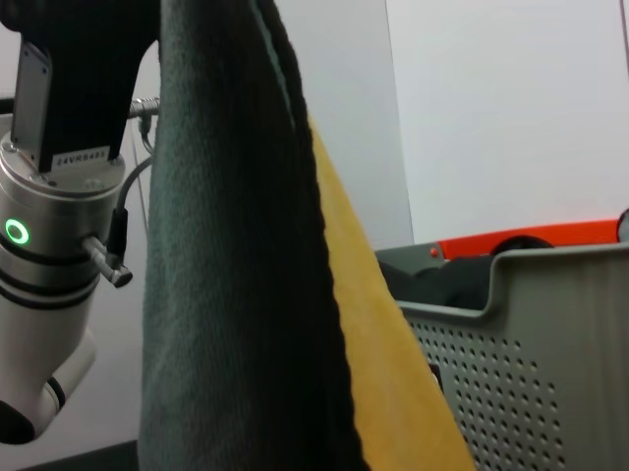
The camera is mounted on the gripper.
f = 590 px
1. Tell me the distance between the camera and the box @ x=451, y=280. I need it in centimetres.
43 cm
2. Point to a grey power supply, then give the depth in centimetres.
Not in this picture
